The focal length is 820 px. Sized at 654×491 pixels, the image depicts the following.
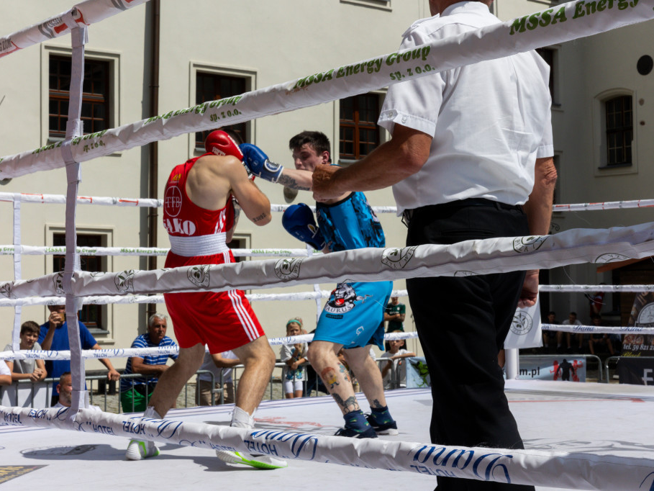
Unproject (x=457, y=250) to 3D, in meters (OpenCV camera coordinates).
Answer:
(0.20, 0.01, 1.24)

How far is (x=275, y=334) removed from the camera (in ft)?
41.6

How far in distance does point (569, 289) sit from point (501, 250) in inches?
155

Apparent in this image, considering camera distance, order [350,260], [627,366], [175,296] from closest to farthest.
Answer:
[350,260] < [175,296] < [627,366]

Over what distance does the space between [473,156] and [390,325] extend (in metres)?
9.19

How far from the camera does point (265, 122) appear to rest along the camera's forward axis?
13.1 meters

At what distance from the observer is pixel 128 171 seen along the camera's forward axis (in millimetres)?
12050

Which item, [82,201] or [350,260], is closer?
[350,260]

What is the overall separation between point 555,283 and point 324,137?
46.3 feet

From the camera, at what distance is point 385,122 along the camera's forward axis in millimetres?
1640

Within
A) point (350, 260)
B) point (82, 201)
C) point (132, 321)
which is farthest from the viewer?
point (132, 321)

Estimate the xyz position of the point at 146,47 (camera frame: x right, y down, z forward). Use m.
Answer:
(-2.71, -2.97, 12.30)

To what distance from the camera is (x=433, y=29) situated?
1.67m

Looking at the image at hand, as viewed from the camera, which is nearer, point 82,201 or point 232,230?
point 232,230

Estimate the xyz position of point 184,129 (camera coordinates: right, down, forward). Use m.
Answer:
(-0.29, -0.24, 1.69)

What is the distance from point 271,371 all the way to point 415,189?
1.39 meters

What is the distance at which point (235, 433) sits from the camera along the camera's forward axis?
143 cm

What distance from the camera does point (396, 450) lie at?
120 cm

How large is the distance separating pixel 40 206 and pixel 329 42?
542 cm

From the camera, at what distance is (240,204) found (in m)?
3.04

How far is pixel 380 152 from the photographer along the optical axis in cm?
162

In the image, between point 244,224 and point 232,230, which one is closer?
point 232,230

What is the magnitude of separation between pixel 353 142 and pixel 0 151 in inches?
231
